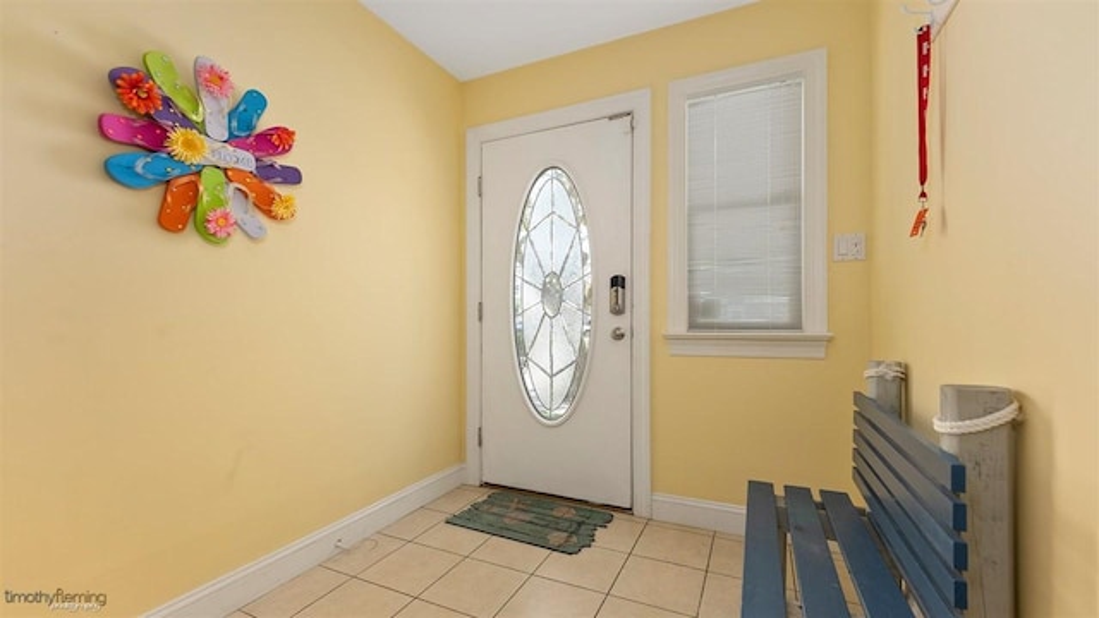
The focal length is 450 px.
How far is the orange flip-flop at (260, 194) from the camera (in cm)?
174.6
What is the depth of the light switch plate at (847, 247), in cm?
203.5
